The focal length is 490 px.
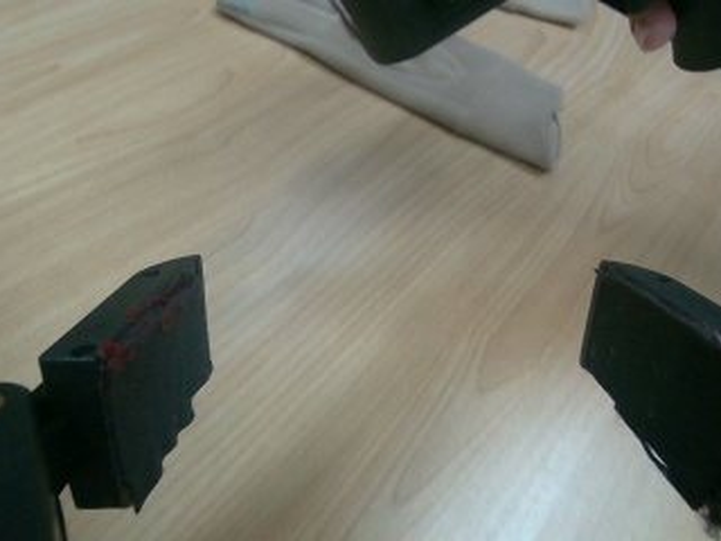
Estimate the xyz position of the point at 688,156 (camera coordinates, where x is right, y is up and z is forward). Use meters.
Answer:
(0.216, 0.075, 0.324)

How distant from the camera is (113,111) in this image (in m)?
0.256

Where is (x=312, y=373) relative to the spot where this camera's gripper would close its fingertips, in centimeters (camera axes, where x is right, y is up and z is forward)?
(-2.8, -3.5, 8.6)

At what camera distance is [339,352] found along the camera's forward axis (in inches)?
8.10

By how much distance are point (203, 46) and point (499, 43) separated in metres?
0.208

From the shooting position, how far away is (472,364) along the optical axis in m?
0.215

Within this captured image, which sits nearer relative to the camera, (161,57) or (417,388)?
(417,388)

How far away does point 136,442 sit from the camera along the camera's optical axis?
72mm

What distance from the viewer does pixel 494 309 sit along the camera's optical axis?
0.761 feet

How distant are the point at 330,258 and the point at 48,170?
142 mm

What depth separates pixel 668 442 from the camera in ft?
0.262

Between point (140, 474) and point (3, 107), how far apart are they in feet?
0.838

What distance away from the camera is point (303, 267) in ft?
0.739

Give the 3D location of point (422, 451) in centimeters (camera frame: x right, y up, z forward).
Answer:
(2.4, -7.0, 19.0)

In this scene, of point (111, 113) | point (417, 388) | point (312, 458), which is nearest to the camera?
point (312, 458)

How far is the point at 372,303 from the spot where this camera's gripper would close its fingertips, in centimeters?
10.9

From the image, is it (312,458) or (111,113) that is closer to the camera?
(312,458)

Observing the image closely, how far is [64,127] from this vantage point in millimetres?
245

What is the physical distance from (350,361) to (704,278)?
204mm

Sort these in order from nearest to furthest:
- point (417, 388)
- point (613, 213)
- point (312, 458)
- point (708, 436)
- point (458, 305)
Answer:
point (708, 436), point (312, 458), point (417, 388), point (458, 305), point (613, 213)

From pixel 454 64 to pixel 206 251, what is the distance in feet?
0.657

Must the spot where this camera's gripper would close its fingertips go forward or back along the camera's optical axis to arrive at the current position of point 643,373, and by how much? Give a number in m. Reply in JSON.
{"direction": "back", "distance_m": 0.028}

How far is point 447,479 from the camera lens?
0.186 meters

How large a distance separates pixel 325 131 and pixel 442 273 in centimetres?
10.7

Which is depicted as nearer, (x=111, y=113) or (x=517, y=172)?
(x=111, y=113)

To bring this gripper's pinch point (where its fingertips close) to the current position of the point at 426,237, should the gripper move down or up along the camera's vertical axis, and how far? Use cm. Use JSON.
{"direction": "up", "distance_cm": 2.3}

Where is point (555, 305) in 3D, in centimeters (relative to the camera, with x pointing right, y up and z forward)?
(9.5, -1.7, 24.0)
